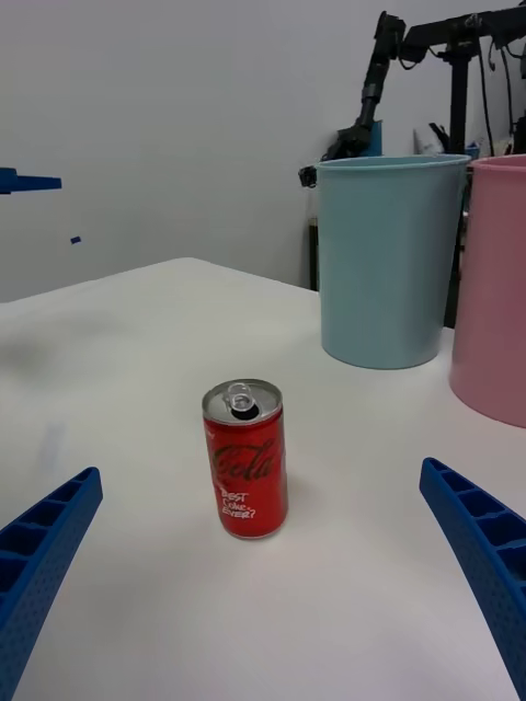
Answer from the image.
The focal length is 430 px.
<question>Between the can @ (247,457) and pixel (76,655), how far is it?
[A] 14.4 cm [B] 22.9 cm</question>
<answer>[A] 14.4 cm</answer>
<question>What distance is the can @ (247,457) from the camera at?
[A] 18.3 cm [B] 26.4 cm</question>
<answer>[B] 26.4 cm</answer>
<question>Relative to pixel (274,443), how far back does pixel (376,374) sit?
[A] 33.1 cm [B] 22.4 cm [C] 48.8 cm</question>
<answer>[B] 22.4 cm</answer>
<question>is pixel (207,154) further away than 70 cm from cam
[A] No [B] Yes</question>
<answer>[B] Yes</answer>
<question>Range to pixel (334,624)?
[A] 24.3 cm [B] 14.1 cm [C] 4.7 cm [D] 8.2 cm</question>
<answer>[A] 24.3 cm</answer>
